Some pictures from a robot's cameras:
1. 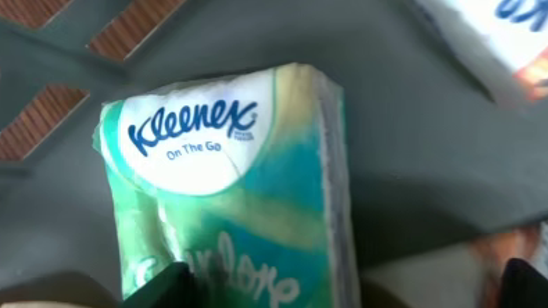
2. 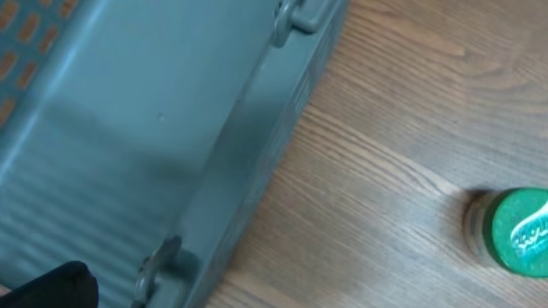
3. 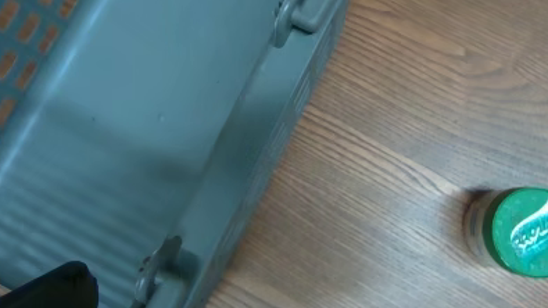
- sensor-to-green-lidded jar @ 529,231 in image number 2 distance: 31cm
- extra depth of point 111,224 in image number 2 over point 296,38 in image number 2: 28cm
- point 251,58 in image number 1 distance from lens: 11cm
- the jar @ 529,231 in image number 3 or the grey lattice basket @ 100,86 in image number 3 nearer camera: The jar
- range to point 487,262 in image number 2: 38cm
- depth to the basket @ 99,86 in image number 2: 45cm
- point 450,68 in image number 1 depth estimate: 10cm
